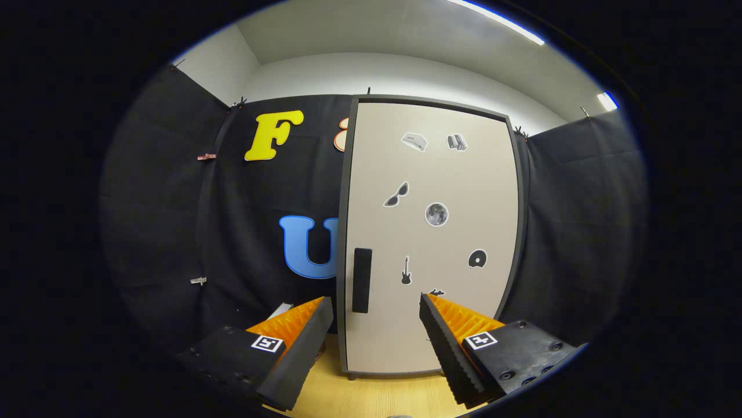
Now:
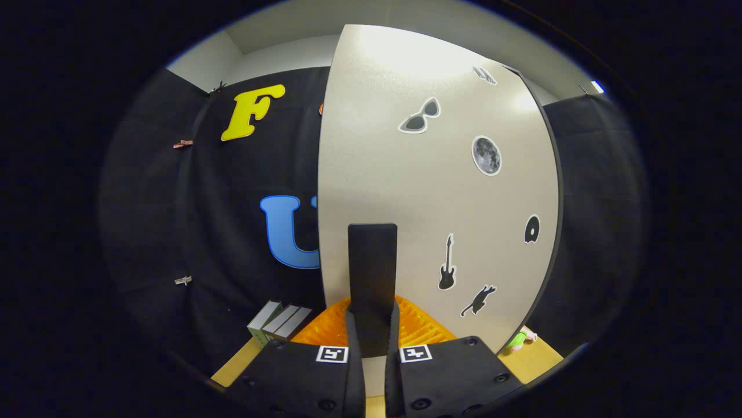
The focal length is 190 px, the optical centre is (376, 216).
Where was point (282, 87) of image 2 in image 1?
[300, 113]
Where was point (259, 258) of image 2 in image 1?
[274, 267]
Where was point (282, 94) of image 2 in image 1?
[301, 121]
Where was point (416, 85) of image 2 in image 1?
[400, 167]
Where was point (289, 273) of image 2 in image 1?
[300, 281]
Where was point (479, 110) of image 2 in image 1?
[441, 180]
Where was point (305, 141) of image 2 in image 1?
[320, 171]
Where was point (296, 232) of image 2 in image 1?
[309, 248]
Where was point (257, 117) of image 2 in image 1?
[278, 142]
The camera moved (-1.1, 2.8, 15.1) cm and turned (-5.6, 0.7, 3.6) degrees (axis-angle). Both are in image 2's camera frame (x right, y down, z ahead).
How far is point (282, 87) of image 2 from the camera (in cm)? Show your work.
In image 1: (300, 113)
Lens distortion: too large to triangulate
Depth ≈ 59.9 cm
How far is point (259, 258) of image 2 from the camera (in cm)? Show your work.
In image 1: (274, 267)
Lens distortion: too large to triangulate
Depth ≈ 59.3 cm
